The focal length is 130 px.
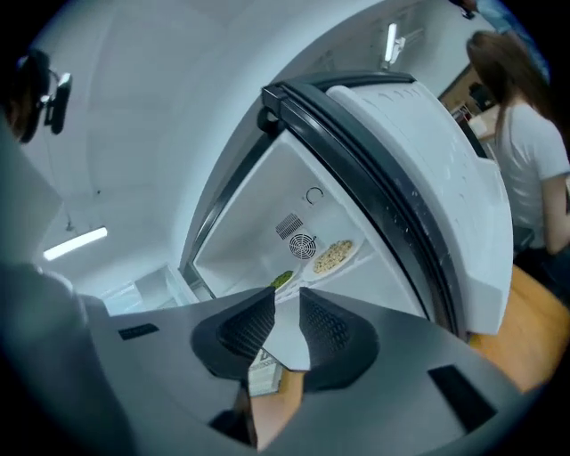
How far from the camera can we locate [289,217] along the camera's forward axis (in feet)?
1.292

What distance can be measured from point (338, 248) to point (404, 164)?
7.56 inches

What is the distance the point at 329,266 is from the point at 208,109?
1.882 meters

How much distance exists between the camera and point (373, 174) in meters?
0.087

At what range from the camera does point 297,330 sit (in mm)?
380

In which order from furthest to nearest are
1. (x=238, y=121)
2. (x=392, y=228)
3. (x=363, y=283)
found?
(x=238, y=121), (x=363, y=283), (x=392, y=228)

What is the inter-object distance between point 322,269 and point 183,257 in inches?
134.04

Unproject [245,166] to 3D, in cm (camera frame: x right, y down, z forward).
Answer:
(-5.5, -7.9, 17.2)

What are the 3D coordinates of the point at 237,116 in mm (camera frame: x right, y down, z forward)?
(-439, -983, 996)

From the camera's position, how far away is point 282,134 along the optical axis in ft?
0.467

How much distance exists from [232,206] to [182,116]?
92.15 inches

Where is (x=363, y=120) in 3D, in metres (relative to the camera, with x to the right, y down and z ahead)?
(0.060, -0.080, 0.080)

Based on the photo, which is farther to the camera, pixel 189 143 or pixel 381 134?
pixel 189 143

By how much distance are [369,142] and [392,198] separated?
0.146ft

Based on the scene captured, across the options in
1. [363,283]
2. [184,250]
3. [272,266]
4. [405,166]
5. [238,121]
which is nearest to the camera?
[405,166]

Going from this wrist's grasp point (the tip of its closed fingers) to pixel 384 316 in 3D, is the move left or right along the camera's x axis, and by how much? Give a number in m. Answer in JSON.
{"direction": "right", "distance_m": 0.060}

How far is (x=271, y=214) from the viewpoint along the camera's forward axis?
16.12 inches

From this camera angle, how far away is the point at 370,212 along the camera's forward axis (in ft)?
0.365

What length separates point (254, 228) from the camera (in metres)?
0.418

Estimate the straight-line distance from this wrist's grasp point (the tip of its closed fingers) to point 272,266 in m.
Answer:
0.378

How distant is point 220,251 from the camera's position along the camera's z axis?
34.5 centimetres

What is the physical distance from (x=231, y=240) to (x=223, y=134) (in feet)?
4.227

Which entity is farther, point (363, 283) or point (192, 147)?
point (192, 147)

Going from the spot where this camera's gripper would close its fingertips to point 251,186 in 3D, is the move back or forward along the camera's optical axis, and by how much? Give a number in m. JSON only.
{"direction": "forward", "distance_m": 0.084}

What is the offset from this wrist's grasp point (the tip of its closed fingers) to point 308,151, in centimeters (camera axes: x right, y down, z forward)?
(3.2, -13.3, 3.1)

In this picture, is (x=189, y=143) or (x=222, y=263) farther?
(x=189, y=143)

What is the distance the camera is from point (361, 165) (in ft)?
0.295
